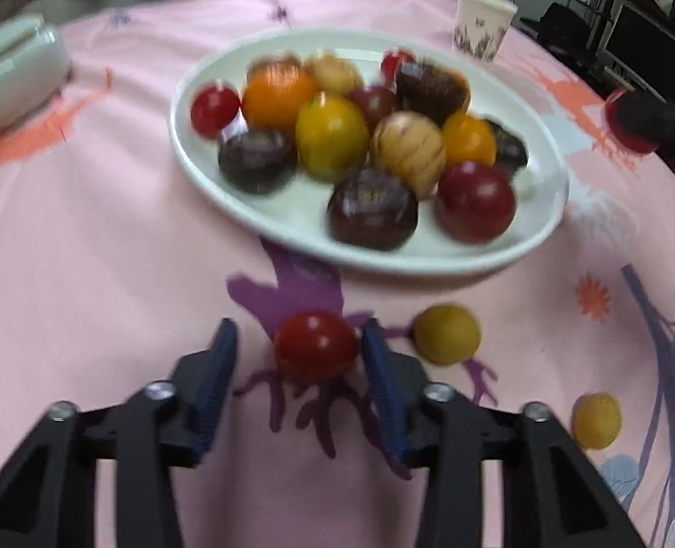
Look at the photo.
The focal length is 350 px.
Operator: How do the spot at x=385, y=42 and the spot at x=141, y=90 compare, which is closer to the camera?
Robot: the spot at x=141, y=90
Operator: Is it the spot at x=350, y=150 or the spot at x=425, y=450 that's closer to the camera?
Robot: the spot at x=425, y=450
Operator: Tell me how far into the scene the spot at x=304, y=420 sits, measured from the camera.
Robot: 12.4 cm
Operator: What distance is the spot at x=351, y=151 from the camera at?
Robot: 16.1 cm
